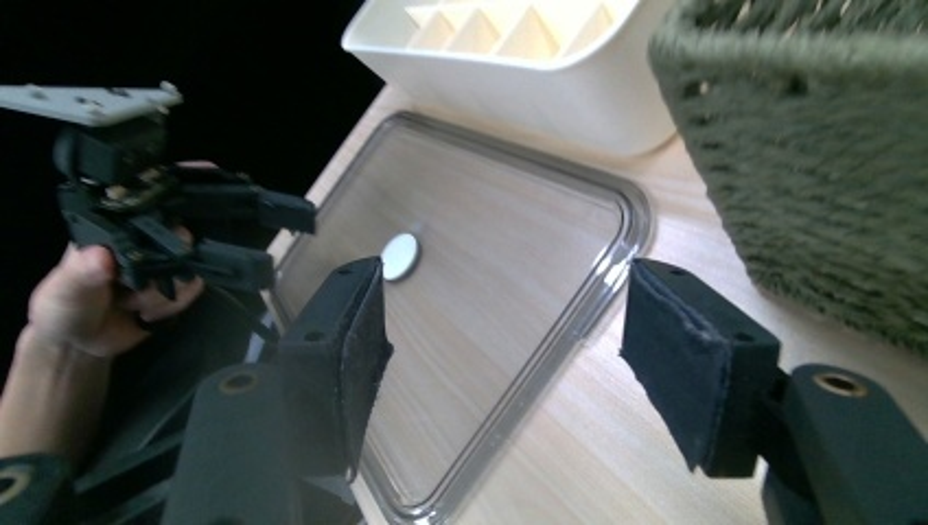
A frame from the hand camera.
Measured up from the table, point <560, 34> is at 18 millimetres.
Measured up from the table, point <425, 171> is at 0 millimetres.
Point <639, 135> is 16 millimetres above the table.
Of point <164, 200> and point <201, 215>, point <164, 200> is higher.
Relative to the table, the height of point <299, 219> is 61 millimetres.
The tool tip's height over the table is 108 millimetres.
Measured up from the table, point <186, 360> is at 45 millimetres.
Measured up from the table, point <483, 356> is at 0 millimetres.
